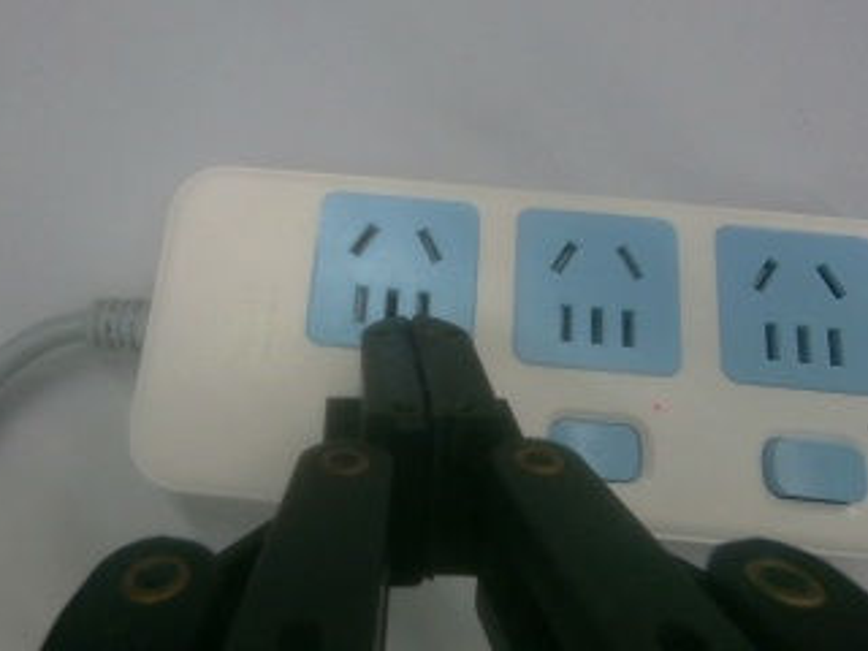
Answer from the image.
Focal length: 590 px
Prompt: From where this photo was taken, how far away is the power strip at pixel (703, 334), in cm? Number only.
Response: 12.0

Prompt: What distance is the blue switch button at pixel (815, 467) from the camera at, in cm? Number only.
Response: 11.3

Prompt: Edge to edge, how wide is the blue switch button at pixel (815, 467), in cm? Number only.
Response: 1.1

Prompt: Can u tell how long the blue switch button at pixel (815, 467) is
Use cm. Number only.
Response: 2.0

